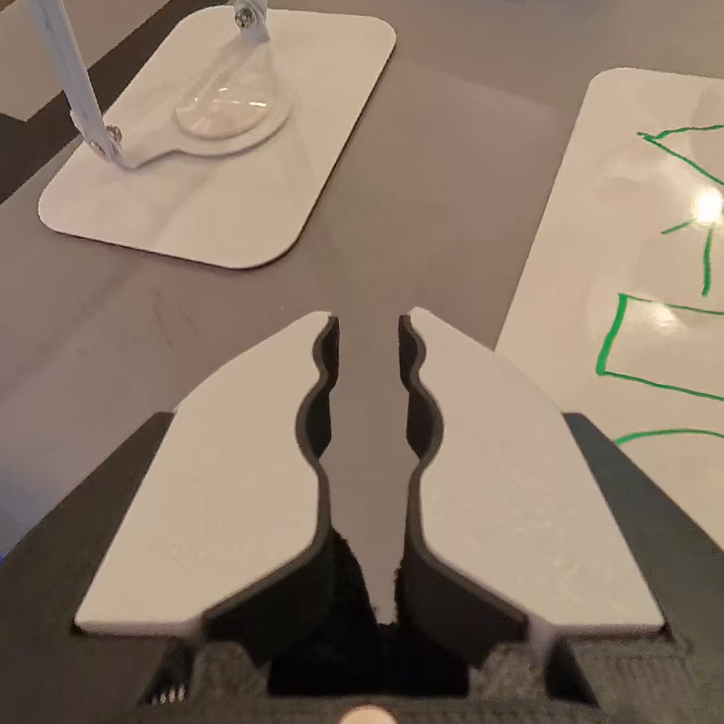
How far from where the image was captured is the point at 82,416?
264 mm

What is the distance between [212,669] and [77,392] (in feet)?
0.807

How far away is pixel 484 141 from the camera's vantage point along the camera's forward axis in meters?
0.319

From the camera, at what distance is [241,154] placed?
334 millimetres

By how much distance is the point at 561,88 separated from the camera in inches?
13.06

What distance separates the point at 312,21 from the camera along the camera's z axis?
1.298ft

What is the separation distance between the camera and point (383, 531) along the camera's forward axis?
219mm

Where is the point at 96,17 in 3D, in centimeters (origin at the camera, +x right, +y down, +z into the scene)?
(-20.9, -27.2, 44.0)

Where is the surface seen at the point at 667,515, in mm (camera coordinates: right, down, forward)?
(42, 21, 75)

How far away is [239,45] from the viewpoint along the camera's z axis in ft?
1.256

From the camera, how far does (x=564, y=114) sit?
0.322 metres

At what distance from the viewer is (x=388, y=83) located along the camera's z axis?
35.7 centimetres

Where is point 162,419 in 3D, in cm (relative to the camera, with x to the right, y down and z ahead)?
(-3.3, 0.9, 9.2)
